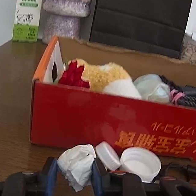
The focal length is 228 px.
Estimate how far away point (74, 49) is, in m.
0.41
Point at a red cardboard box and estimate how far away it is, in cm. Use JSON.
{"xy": [137, 128], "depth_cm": 21.7}
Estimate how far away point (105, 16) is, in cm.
56.2
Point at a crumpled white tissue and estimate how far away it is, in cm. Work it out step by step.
Pixel: (78, 168)
Opposite edges: (63, 175), (94, 160)
Size in pixels = sqrt((94 - 63)^2 + (175 - 160)^2) = 34 px
Real size ≈ 2.1 cm
Depth = focal length * real size / size in pixels = 228 * 2.1 / 34 = 14.1 cm
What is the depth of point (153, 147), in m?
0.23
